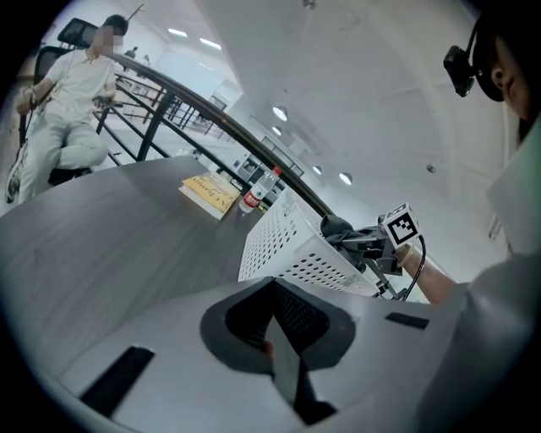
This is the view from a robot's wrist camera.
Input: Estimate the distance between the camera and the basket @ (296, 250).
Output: 17.5 cm.
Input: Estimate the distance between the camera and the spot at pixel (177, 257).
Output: 20.8 cm.
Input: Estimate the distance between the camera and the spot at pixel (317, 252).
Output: 17.4 cm.
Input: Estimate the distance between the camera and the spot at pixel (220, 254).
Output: 29.4 cm.
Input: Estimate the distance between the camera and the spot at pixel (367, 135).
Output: 277.3 cm.
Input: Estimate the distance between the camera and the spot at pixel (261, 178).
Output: 50.9 cm.
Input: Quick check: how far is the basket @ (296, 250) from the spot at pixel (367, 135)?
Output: 435.8 cm.
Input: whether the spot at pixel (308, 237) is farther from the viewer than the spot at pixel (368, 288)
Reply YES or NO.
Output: NO.
